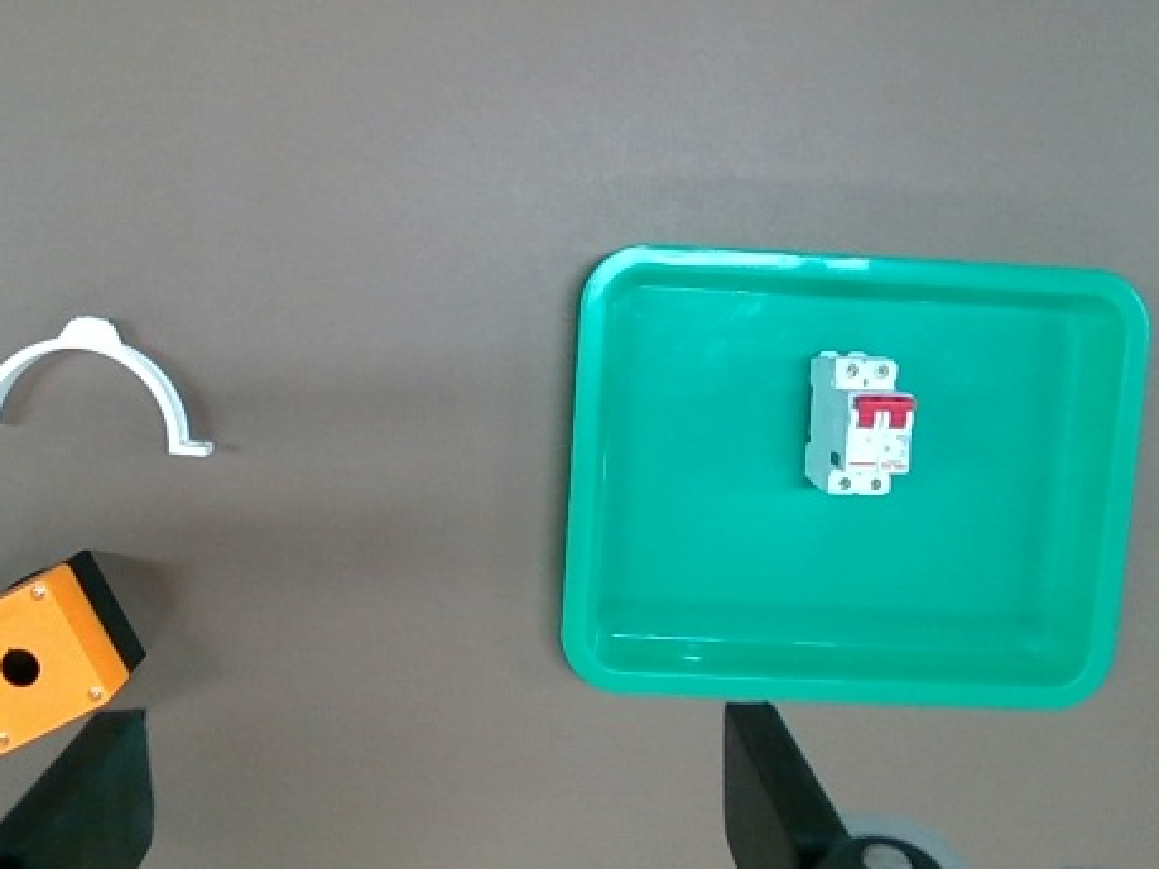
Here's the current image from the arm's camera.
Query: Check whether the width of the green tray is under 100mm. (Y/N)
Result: N
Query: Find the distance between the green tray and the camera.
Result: 598mm
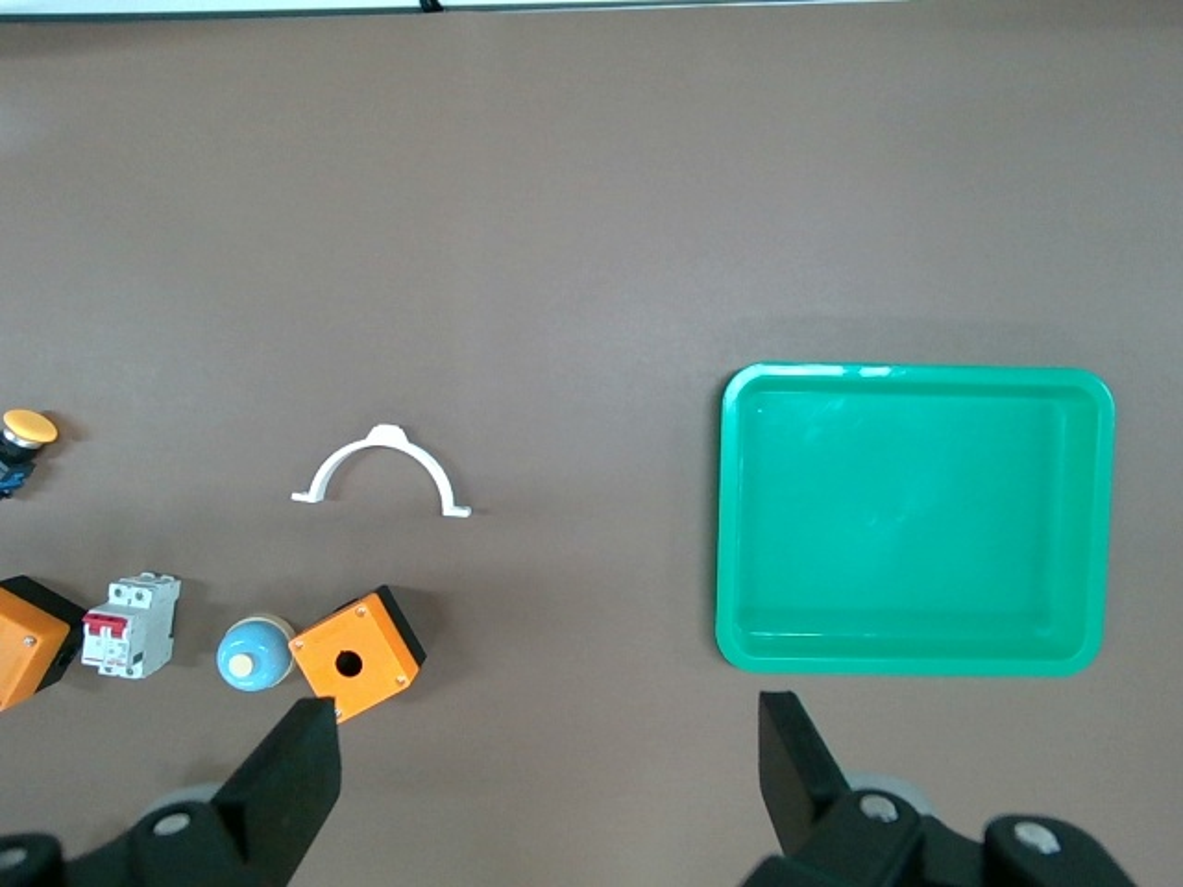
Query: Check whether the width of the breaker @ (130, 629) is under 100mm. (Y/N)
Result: Y
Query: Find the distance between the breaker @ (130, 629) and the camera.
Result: 567mm
